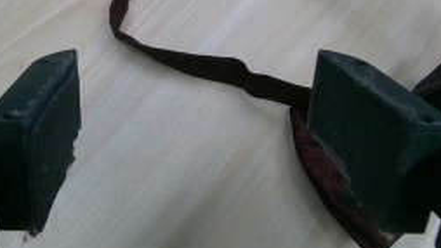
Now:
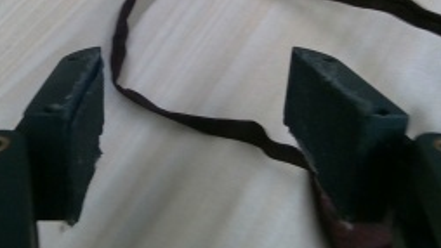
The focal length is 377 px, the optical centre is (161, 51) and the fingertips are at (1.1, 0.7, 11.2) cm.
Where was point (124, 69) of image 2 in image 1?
[125, 21]
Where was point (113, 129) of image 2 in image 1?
[107, 71]
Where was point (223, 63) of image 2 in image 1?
[215, 19]
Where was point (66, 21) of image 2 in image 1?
out of view
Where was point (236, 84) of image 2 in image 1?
[225, 39]
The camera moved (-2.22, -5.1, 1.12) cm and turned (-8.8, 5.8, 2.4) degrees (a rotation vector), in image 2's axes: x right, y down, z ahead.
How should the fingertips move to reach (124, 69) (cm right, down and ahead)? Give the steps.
Same point in image 1: (125, 21)
Lens distortion: small
Without the rotation = (125, 21) rotated by (8.8, -5.8, -2.4) degrees = (82, -37)
Disparity in y = -37 - 69 = -106 px
Pixels from centre = -37 - 51 = -88 px
Depth = (focal length * move down - pixels from centre * move ahead) / disparity = (377 * (-5.1) - (-88) * 1.12) / (-106) = (-1922.7 - (-98.56)) / (-106) = -1824.14 / (-106) = 17.2 cm
Right of the camera = (x - centre x) * depth / focal length = (124 - 161) * 17.2 / 377 = -1.7 cm
Down from the camera = (y - centre y) * depth / focal length = (69 - 51) * 17.2 / 377 = 0.8 cm
From the fingertips = (right, down, depth) - fingertips = (-1.7, 0.8, 17.2) - (1.1, 0.7, 11.2) = (-2.8, 0.1, 6.0) cm
Would the fingertips close on that exact spot? no
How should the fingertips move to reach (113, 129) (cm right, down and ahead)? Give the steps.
Same point in image 1: (107, 71)
Lens distortion: small
Without the rotation = (107, 71) rotated by (8.8, -5.8, -2.4) degrees = (67, 16)
Disparity in y = 16 - 129 = -113 px
Pixels from centre = 16 - 51 = -35 px
Depth = (focal length * move down - pixels from centre * move ahead) / disparity = (377 * (-5.1) - (-35) * 1.12) / (-113) = (-1922.7 - (-39.2)) / (-113) = -1883.5 / (-113) = 16.7 cm
Right of the camera = (x - centre x) * depth / focal length = (113 - 161) * 16.7 / 377 = -2.1 cm
Down from the camera = (y - centre y) * depth / focal length = (129 - 51) * 16.7 / 377 = 3.5 cm
From the fingertips = (right, down, depth) - fingertips = (-2.1, 3.5, 16.7) - (1.1, 0.7, 11.2) = (-3.2, 2.8, 5.5) cm
Would the fingertips close on that exact spot? no
